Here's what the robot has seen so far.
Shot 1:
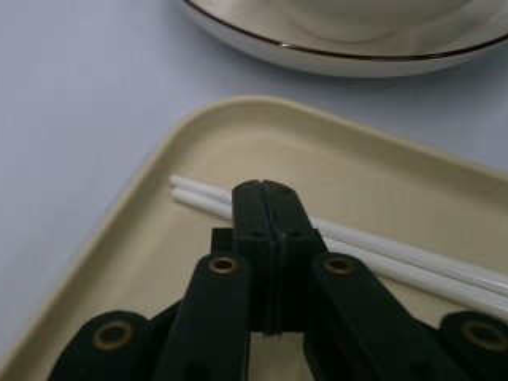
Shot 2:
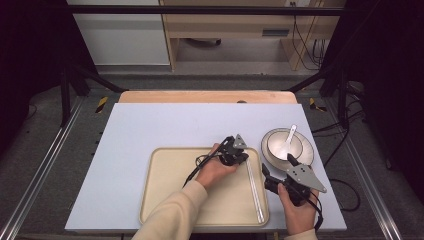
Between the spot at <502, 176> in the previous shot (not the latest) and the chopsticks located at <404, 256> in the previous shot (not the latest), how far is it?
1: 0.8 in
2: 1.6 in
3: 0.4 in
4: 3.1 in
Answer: 2
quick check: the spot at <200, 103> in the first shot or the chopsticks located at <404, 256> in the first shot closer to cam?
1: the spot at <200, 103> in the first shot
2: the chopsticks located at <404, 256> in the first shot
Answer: 2
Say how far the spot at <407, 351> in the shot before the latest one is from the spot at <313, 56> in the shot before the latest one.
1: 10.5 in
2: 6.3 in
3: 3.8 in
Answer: 3
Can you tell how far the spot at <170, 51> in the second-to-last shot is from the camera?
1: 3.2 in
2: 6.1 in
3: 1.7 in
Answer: 2
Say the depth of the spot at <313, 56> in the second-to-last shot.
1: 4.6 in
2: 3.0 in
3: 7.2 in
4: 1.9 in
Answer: 1
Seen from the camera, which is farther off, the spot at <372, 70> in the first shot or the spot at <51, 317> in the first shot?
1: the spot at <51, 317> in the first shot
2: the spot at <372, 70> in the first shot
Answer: 2
